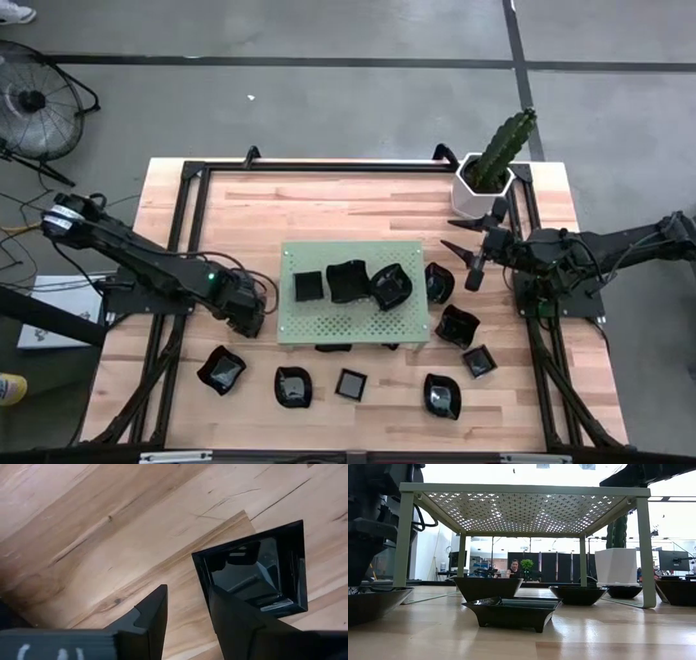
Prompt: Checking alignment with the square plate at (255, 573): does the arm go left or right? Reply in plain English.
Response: right

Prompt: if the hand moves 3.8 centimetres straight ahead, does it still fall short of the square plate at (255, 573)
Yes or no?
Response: No.

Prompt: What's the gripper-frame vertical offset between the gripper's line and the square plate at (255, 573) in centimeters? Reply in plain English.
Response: Shift 0.6 centimetres up to line up.

